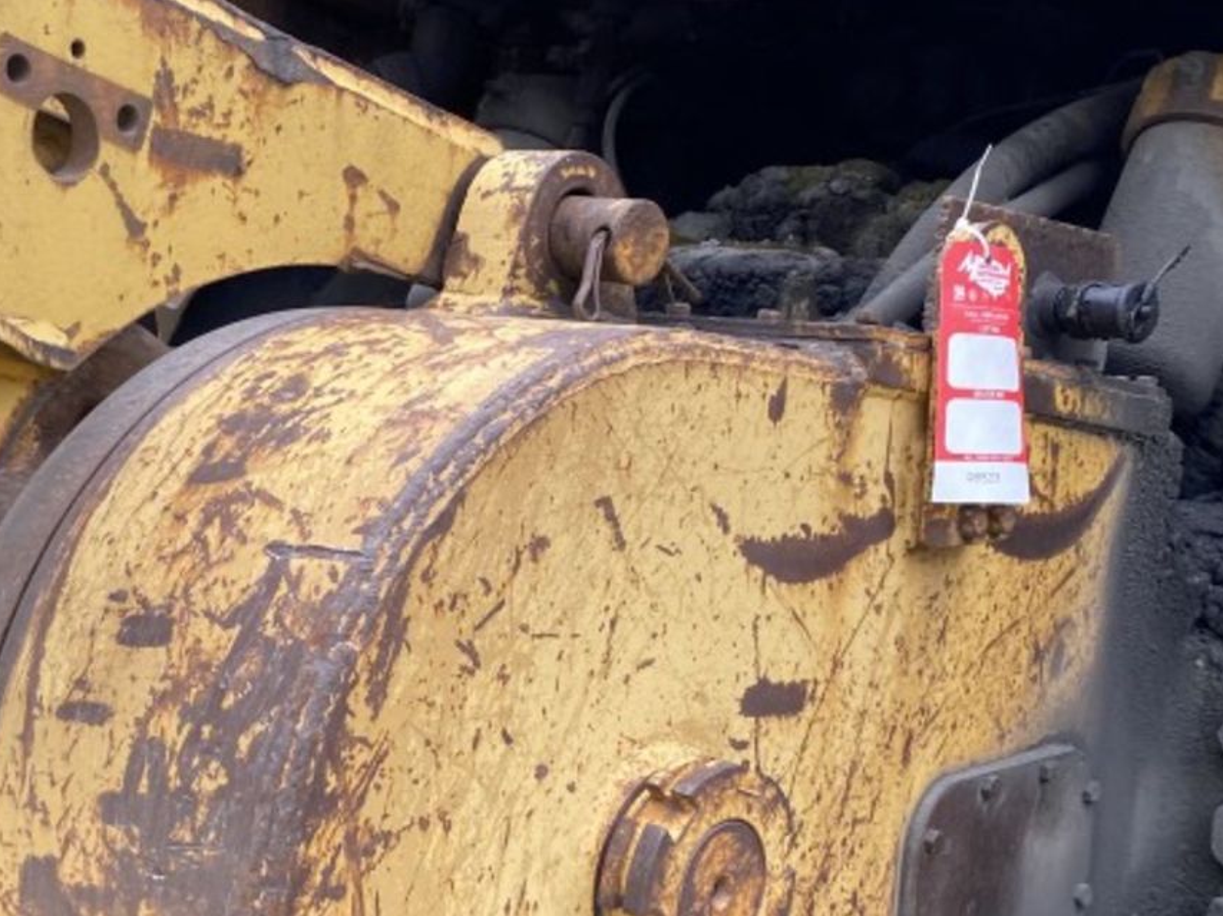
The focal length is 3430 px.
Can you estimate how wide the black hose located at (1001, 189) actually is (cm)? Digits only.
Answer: 4.2
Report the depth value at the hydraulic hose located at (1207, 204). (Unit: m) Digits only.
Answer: 1.932
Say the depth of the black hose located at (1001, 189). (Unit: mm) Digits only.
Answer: 2020
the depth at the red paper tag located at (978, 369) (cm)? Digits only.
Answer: 168.9
